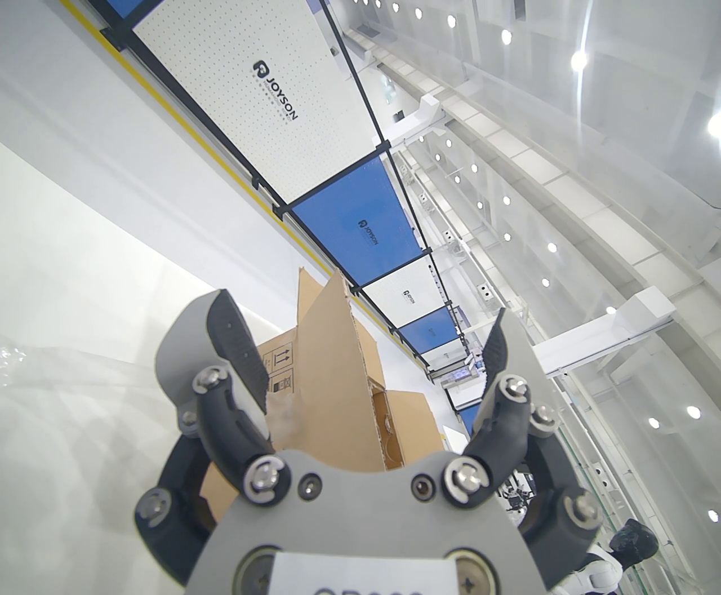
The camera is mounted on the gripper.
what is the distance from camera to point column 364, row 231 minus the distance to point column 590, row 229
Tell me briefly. Looks like -3.2 meters.
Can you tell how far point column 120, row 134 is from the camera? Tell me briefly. Looks like 1.2 meters.
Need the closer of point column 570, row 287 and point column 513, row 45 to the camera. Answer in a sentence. It looks like point column 513, row 45 is nearer.
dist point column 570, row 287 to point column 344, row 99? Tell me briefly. Around 7.7 meters.
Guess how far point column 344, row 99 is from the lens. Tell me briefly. Depth: 1.9 meters.
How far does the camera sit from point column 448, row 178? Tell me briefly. Depth: 9.5 meters.
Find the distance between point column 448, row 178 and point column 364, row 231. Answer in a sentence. That's roughly 8.1 meters.
